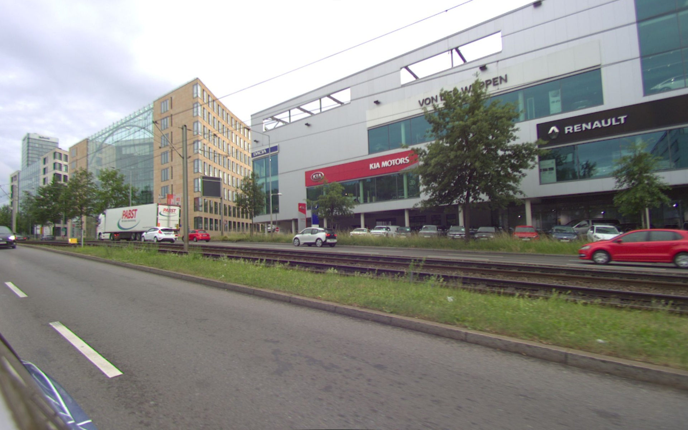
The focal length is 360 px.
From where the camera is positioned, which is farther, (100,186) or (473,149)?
(100,186)

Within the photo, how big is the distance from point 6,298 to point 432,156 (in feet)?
71.4

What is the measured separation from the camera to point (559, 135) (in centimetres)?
2964

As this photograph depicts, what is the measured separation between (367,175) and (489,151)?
65.4 ft

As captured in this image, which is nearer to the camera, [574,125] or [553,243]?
[553,243]

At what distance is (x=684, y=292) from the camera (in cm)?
749

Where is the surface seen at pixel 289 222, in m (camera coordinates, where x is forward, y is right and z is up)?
(58.43, -8.03, -1.44)

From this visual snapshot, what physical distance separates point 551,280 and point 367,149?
34.4 meters

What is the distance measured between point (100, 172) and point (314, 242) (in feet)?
164

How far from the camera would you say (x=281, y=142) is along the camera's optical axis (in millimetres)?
51747

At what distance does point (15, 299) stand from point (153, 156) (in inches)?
3012

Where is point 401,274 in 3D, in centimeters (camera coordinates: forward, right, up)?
(1040, 184, -172)

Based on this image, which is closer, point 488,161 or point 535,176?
point 488,161

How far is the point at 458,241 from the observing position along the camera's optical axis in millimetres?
25907

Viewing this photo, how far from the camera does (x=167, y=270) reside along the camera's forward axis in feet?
33.6

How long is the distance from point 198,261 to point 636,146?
880 inches

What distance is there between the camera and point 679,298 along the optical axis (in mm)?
6663

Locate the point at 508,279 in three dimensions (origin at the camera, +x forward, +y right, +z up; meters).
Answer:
(8.56, 4.06, -1.53)

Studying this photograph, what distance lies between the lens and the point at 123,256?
1431 cm

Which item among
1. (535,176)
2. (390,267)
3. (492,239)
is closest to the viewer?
(390,267)

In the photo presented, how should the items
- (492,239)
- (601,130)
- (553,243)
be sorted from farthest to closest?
(601,130), (492,239), (553,243)

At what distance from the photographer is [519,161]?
77.7 ft

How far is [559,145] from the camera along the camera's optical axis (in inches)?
1170
